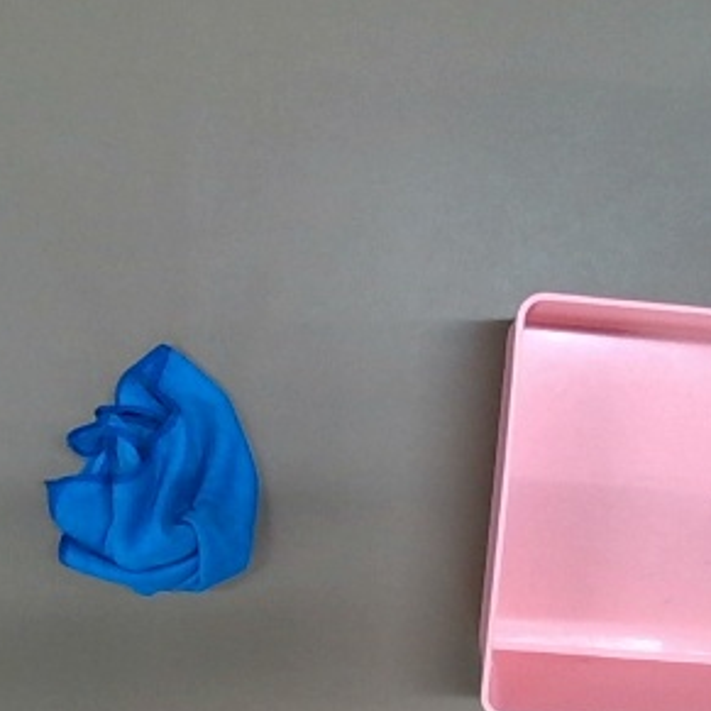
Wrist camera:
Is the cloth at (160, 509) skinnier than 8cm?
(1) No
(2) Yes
1
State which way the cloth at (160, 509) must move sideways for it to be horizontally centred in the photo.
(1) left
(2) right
2
